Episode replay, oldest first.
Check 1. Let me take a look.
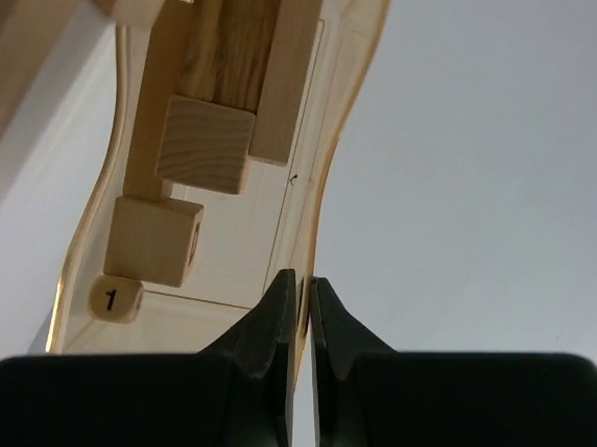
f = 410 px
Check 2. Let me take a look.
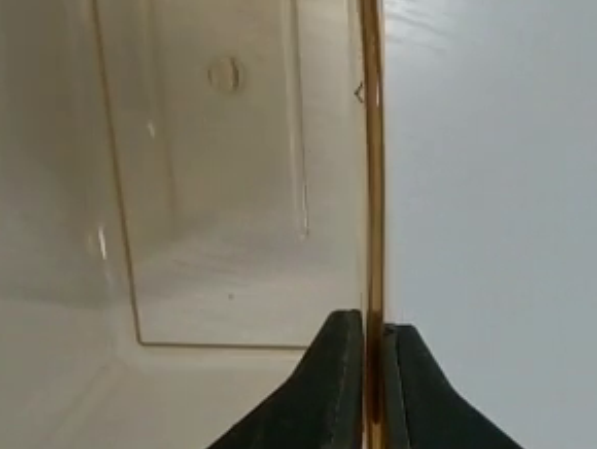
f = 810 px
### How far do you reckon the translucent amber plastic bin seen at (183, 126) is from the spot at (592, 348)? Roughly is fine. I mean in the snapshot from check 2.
Roughly 17 cm

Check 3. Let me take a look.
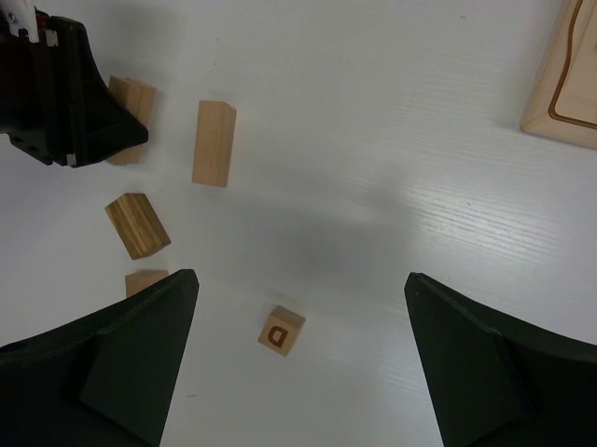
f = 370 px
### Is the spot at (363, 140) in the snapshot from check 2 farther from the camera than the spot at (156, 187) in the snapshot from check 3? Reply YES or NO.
NO

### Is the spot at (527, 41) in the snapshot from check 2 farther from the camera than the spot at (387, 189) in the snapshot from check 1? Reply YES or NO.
NO

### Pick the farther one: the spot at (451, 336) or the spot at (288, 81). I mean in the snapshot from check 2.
The spot at (451, 336)

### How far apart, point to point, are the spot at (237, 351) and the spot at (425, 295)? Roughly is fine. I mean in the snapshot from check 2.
Roughly 6 cm

